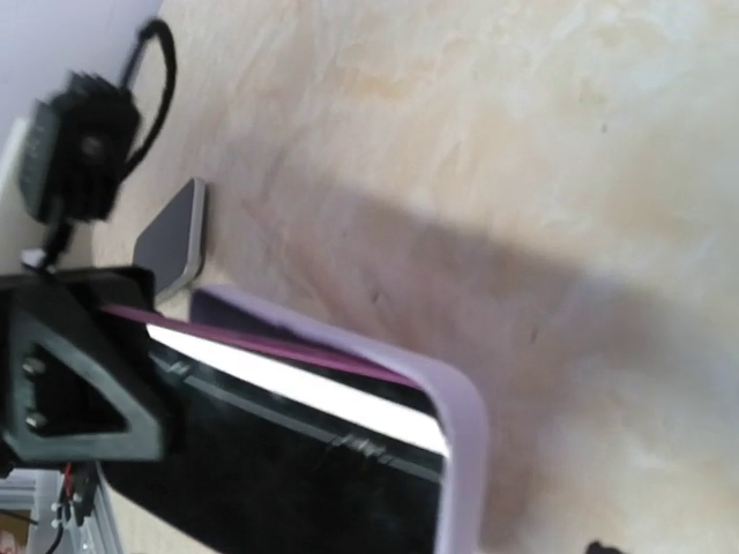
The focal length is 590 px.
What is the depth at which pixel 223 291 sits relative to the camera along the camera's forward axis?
20.0 cm

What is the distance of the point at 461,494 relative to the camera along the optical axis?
0.114m

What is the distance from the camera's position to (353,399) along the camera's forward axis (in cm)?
13.0

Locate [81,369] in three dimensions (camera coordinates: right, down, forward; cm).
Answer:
(-9.1, 3.0, 17.7)

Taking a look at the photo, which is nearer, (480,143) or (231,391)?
(231,391)

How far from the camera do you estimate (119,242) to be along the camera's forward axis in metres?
0.559

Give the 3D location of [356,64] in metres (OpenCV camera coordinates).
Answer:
(-0.004, -0.097, 0.259)

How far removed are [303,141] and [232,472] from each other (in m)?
0.175

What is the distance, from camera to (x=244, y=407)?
0.154 m

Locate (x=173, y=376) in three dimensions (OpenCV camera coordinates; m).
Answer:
(-0.058, 0.030, 0.174)

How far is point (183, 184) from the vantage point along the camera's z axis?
0.425 metres

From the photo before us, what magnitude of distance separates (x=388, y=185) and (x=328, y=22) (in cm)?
11.8

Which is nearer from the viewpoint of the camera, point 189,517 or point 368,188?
point 189,517

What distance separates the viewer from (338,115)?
0.263 m

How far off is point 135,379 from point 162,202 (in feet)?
1.031

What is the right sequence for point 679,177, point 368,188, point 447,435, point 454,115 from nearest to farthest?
point 447,435 → point 679,177 → point 454,115 → point 368,188

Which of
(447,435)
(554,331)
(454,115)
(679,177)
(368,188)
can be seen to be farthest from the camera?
(368,188)

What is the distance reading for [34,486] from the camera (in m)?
0.797

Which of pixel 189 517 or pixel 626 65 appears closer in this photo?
pixel 626 65

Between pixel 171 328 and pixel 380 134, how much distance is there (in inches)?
4.58

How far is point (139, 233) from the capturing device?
19.89 inches

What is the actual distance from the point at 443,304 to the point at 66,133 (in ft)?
0.457

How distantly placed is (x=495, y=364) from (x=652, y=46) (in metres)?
0.099
